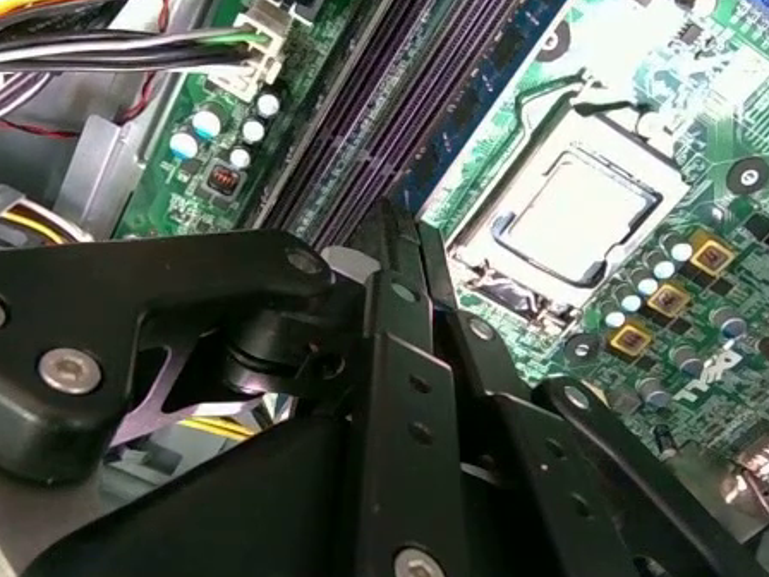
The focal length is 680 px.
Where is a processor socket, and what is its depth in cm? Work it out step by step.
Position in the image: (584, 193)
Edges: (520, 286), (628, 131)
Size in the image = √((628 - 520)² + (286 - 131)²) = 189 px
True size ≈ 5.6 cm
Depth = focal length × true size / size in the image = 680 × 5.6 / 189 = 20.1 cm
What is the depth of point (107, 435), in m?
0.071
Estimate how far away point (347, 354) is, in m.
0.105
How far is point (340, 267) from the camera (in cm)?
13.2
